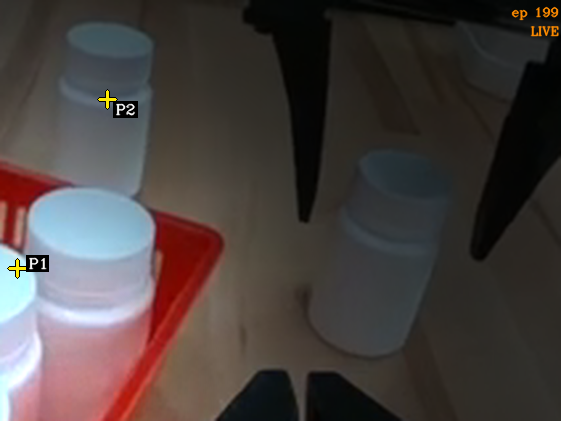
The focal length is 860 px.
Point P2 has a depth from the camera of 357 millimetres.
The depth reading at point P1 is 216 millimetres.
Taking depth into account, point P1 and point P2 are 153 millimetres apart.
